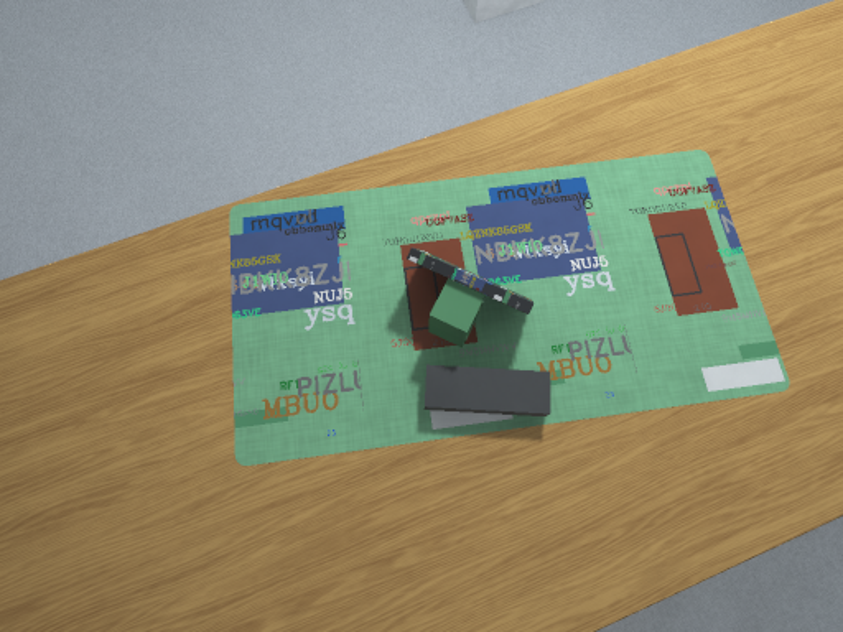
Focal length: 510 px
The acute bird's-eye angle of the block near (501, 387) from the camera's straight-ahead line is 86 deg.
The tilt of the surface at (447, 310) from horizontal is 1 deg.
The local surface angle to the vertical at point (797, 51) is 90 deg.
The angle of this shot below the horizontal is 72 deg.
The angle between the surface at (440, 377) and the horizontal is 0 deg.
